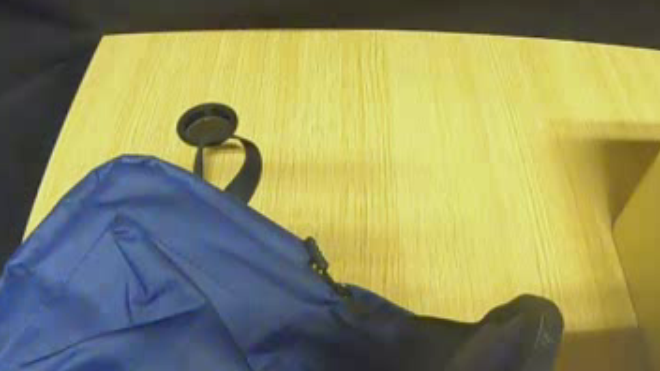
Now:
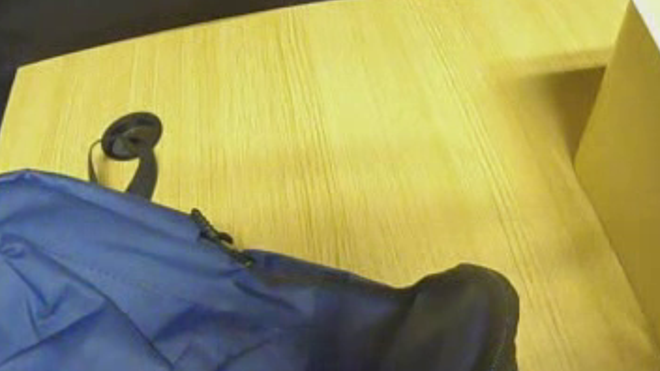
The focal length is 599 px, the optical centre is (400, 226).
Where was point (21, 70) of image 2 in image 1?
[107, 38]
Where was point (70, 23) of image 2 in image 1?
[166, 5]
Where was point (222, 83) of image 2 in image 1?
[299, 90]
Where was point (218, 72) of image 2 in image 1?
[297, 78]
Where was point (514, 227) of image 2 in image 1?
[549, 275]
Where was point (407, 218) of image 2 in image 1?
[454, 250]
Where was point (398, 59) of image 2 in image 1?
[469, 98]
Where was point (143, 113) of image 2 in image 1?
[221, 104]
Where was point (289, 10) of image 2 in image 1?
[375, 33]
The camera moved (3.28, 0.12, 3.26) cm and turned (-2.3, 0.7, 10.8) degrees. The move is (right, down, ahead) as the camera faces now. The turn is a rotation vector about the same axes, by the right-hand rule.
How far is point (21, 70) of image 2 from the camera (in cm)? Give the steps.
In image 1: (107, 38)
Lens distortion: too large to triangulate
Depth ≈ 53.3 cm
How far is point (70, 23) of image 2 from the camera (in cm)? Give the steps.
In image 1: (166, 5)
Lens distortion: too large to triangulate
Depth ≈ 48.6 cm
